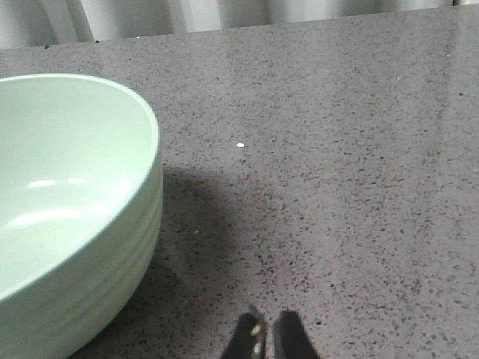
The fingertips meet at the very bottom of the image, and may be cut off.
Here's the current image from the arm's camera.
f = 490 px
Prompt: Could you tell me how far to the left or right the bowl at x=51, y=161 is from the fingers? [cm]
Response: left 13.8

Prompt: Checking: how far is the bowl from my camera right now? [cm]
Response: 32.4

